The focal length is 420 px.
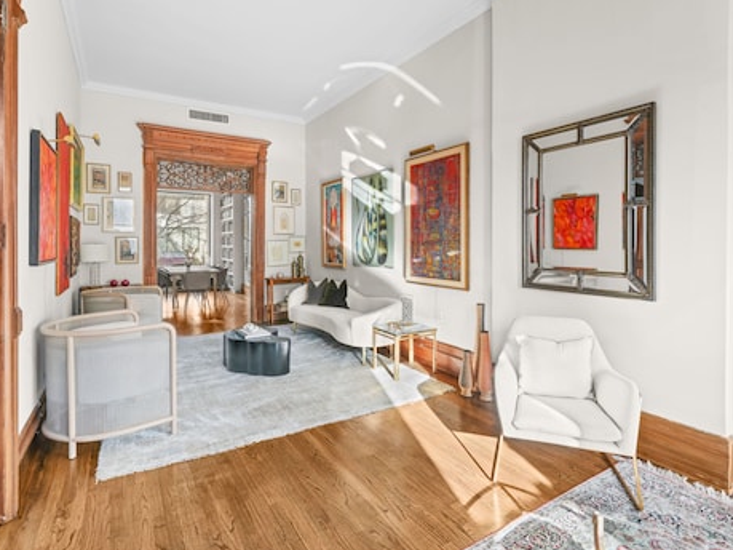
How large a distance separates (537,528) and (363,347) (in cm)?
279

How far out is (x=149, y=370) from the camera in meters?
2.83

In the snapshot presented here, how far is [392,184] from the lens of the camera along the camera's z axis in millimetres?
5070

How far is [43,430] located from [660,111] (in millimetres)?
4317

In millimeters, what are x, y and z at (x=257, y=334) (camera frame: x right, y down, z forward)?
(-1102, 594, 4343)

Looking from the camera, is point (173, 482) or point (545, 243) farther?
point (545, 243)

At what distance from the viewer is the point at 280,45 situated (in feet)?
14.8

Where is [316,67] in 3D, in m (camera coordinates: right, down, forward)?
(-0.61, -2.57, 5.10)

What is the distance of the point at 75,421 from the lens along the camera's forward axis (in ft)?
8.66

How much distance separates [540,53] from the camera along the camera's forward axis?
322 cm

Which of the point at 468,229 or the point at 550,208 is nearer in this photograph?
the point at 550,208

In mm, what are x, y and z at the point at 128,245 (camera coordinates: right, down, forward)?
(-3352, -432, 5937)

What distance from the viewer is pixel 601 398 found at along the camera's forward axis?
249 cm

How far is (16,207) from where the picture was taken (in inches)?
85.4

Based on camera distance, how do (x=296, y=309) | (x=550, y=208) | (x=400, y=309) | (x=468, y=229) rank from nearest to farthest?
(x=550, y=208) < (x=468, y=229) < (x=400, y=309) < (x=296, y=309)

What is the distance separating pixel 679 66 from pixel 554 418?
7.13ft

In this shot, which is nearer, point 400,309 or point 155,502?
point 155,502

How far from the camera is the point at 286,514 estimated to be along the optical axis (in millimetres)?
2175

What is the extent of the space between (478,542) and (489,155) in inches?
119

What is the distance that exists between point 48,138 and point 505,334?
12.8ft

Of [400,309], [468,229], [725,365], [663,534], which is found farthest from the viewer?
[400,309]

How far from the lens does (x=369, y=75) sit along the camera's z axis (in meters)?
5.27

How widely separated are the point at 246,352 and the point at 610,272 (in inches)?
127
